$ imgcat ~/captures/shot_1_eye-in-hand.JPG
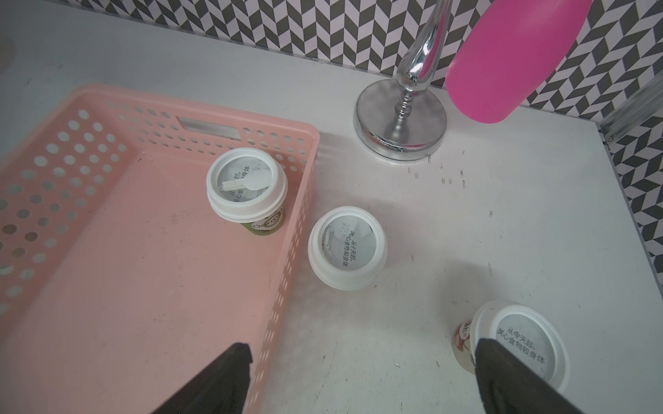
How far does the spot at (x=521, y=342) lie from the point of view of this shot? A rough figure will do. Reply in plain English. That's 0.19 metres.
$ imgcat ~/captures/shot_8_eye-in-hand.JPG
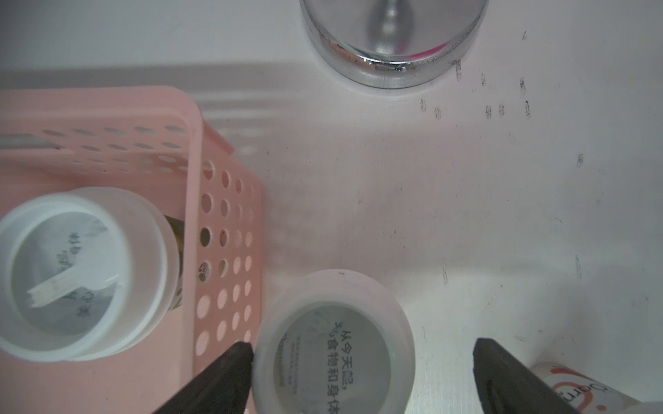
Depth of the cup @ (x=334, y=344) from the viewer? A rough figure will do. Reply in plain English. I'd say 0.10 metres.
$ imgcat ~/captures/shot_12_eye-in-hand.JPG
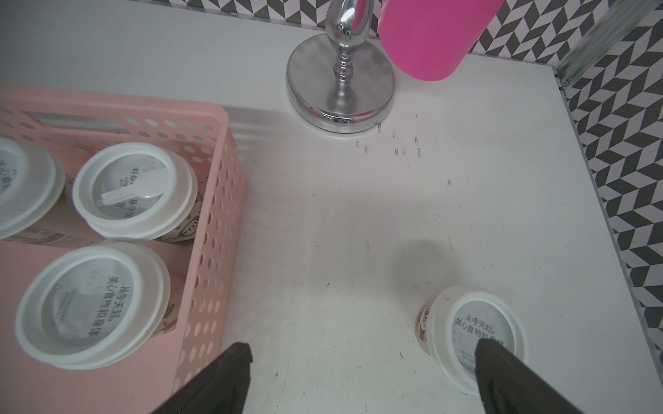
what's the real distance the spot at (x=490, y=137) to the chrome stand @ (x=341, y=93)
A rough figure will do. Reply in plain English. My estimate is 0.22 metres.
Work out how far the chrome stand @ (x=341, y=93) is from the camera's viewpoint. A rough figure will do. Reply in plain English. Roughly 0.30 metres.
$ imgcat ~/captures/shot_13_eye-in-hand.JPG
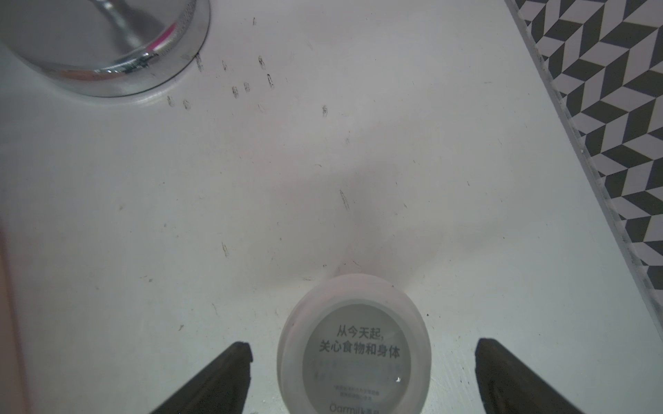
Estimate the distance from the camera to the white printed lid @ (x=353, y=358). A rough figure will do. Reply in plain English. I'd say 0.11 metres.
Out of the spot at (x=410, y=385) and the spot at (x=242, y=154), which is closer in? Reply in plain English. It looks like the spot at (x=410, y=385) is nearer.
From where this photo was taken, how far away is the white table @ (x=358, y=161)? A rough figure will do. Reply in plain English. That's 0.20 metres.
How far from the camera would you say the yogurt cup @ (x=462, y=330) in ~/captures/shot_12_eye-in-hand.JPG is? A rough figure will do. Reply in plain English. Maybe 0.18 metres.
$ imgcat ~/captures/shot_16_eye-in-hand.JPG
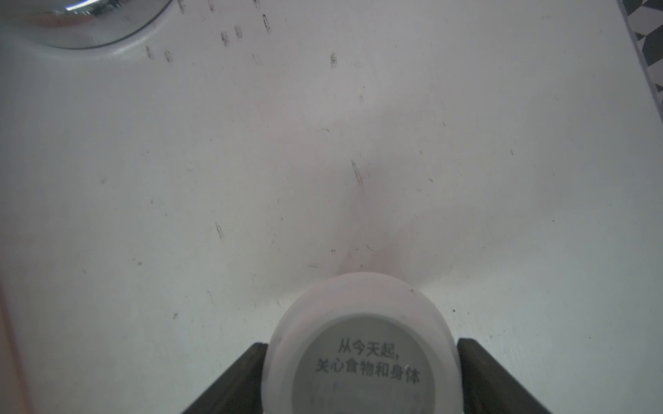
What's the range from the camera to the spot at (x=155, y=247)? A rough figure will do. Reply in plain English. Around 0.15 metres.
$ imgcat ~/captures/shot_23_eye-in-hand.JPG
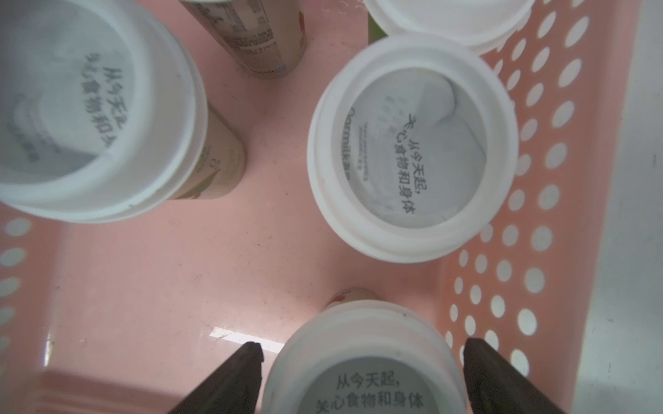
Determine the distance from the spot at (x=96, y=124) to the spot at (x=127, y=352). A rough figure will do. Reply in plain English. approx 0.14 metres
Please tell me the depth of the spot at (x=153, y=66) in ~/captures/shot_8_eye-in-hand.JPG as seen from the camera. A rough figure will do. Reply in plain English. Estimated at 0.19 metres.
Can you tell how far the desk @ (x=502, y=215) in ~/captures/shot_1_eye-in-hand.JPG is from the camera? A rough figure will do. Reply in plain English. It's about 0.33 metres away.
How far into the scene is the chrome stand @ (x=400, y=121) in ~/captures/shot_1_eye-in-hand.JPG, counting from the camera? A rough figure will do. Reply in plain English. That's 0.36 metres.
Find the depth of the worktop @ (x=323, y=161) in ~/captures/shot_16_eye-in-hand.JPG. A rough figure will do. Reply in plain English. Somewhere near 0.16 metres.
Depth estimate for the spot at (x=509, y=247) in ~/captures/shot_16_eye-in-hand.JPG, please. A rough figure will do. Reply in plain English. The depth is 0.16 metres.
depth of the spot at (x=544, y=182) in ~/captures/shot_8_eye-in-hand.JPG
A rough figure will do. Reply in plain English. It's about 0.18 metres away.
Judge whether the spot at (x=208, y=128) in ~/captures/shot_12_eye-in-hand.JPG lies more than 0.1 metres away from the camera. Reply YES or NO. YES
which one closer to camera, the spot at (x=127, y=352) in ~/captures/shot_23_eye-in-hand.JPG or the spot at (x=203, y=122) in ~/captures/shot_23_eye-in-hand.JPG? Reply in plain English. It looks like the spot at (x=203, y=122) in ~/captures/shot_23_eye-in-hand.JPG is nearer.
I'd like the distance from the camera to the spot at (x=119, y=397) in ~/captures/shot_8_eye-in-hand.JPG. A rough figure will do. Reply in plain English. That's 0.16 metres.
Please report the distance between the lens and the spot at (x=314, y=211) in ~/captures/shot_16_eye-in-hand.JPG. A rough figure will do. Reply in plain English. It's about 0.16 metres away.
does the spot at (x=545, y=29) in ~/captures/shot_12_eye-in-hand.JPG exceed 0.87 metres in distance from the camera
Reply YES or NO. NO
